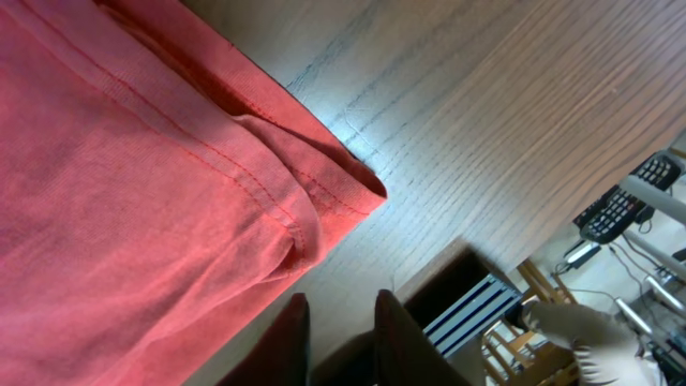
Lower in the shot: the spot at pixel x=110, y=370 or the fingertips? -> The spot at pixel x=110, y=370
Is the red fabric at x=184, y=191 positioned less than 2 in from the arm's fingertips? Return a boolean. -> False
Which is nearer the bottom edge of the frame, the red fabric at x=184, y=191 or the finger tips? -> The finger tips
